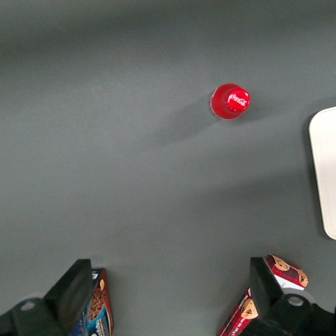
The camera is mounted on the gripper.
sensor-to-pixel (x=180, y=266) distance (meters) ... 0.520
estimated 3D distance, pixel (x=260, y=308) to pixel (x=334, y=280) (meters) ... 0.514
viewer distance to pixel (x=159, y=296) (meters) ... 0.536
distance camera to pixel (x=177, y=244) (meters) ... 0.511
